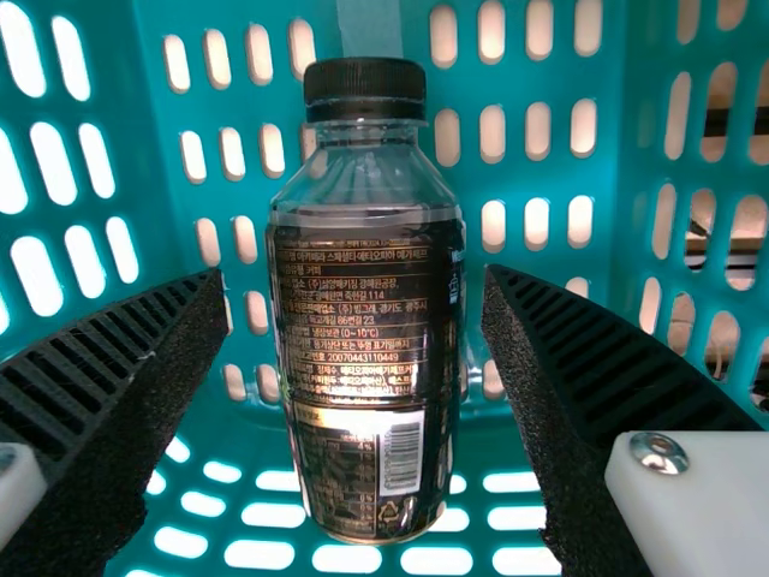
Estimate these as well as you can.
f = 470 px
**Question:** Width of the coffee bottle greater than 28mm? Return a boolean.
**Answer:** true

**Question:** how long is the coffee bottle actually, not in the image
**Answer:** 163mm

